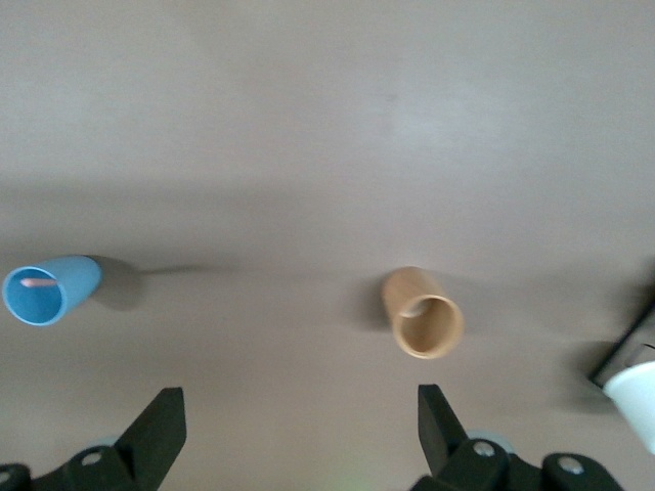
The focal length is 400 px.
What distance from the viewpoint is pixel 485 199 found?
22.11 inches

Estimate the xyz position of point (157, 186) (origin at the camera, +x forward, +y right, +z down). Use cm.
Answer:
(56.4, -24.7, -8.6)

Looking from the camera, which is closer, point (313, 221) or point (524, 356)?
point (313, 221)

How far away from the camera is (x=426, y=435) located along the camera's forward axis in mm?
138

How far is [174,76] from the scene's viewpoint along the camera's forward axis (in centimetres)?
52.7

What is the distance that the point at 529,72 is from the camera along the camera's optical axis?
52.0cm

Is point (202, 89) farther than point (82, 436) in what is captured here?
No

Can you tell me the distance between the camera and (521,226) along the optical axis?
57.0 cm

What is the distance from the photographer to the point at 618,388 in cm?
52.4

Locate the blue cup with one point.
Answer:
(51, 289)

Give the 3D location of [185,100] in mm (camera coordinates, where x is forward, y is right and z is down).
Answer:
(535, -196, -199)

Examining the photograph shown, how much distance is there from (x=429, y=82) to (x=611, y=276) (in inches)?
15.53

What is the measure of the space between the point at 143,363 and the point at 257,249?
0.887 feet

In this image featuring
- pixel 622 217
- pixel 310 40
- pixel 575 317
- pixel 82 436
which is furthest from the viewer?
pixel 82 436

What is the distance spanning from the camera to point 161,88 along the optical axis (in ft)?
1.743

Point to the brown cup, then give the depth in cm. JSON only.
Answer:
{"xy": [422, 322], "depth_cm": 56.2}

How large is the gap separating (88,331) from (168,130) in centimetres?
34.3

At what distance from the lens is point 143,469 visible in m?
0.116

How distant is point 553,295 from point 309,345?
37.8 cm
